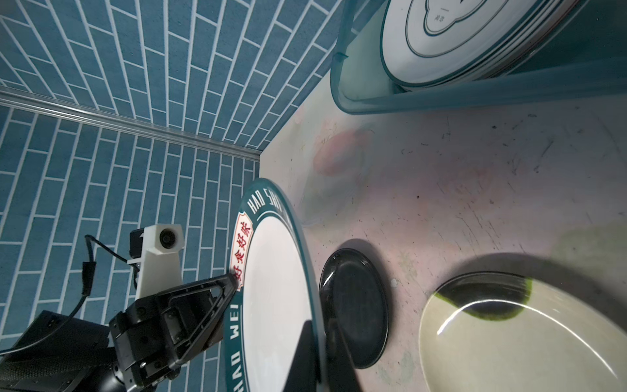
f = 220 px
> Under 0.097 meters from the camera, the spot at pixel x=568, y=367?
no
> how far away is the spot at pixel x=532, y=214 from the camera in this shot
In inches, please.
I'd estimate 7.1 inches.
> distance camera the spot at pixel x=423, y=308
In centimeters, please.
24.8 centimeters.
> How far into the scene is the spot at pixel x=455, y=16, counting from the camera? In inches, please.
Somewhere near 8.5 inches.
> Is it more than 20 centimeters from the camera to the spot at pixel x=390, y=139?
yes
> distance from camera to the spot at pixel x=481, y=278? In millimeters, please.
193 millimeters.
